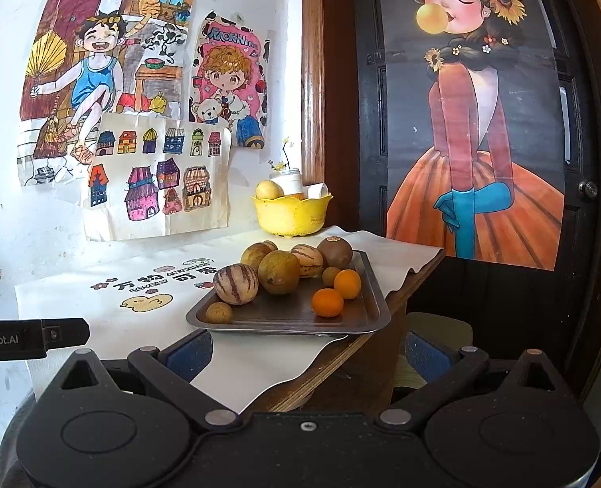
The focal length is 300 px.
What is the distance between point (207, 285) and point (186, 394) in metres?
0.373

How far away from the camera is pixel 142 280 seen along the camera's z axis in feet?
1.401

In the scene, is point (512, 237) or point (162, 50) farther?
point (512, 237)

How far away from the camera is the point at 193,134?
0.634 meters

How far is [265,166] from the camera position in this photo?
837 mm

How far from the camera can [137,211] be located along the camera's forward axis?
1.826 feet

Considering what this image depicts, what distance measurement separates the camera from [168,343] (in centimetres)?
25.5

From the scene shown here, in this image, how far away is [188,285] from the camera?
1.354ft

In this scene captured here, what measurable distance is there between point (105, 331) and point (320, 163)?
703 millimetres

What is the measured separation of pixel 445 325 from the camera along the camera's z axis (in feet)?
2.543

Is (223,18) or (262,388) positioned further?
(223,18)

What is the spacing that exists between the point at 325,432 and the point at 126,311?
0.348 meters

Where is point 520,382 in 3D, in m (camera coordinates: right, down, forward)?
(0.061, 0.037, 0.059)

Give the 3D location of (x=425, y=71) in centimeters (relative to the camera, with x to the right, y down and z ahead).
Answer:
(40.1, -57.0, 79.2)

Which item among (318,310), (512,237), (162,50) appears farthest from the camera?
(512,237)

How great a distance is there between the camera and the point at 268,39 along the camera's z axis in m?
0.755

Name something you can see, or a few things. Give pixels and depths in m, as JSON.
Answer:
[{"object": "large poster", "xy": [477, 144], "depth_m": 0.761}, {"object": "metal tray", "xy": [369, 304], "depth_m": 0.314}, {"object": "small brown fruit", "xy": [220, 314], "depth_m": 0.284}, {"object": "yellow bowl", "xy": [291, 216], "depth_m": 0.699}, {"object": "striped melon", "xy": [236, 284], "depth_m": 0.327}, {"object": "pale fruit", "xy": [268, 190], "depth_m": 0.686}]

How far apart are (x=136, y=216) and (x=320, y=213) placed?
42.9cm
